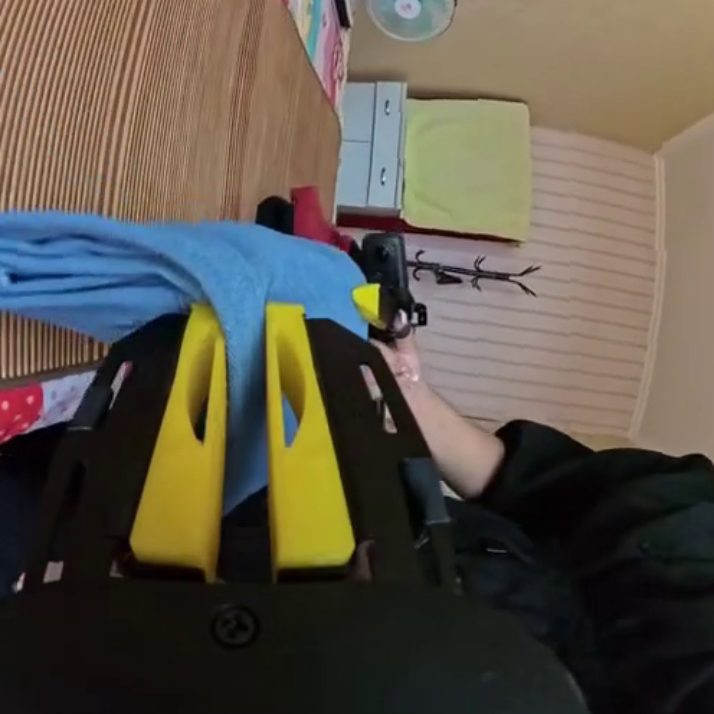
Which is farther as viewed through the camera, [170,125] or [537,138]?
[537,138]

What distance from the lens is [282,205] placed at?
66.5cm

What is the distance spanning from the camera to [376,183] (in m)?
2.06

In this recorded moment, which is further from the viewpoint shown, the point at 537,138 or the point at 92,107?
the point at 537,138

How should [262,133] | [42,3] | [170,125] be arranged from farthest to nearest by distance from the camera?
[262,133]
[170,125]
[42,3]

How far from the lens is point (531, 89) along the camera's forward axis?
1.93 m

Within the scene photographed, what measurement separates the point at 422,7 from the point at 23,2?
138.7 cm

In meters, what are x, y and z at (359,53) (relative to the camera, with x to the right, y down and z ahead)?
(0.095, -1.569, 1.776)

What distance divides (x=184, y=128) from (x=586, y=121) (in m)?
2.73

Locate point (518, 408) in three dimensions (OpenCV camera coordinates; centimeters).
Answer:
(109.8, 35.1, 268.2)

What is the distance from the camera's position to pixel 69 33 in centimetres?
19.2

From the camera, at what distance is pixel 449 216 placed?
7.303 ft

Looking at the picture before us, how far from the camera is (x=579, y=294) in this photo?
251.9 centimetres

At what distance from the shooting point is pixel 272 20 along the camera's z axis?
58.3 cm

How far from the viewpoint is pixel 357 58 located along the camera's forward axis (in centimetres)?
182.2

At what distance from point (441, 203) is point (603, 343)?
4.796 ft

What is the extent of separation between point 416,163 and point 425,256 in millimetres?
565

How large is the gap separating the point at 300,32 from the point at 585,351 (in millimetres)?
2556

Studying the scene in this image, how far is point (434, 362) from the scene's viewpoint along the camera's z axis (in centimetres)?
268.0

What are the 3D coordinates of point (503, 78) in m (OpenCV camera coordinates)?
(0.895, -1.470, 1.874)

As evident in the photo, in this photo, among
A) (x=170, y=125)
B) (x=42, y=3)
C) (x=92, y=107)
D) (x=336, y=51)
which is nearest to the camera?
(x=42, y=3)

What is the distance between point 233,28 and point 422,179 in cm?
189.7

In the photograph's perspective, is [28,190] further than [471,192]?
No
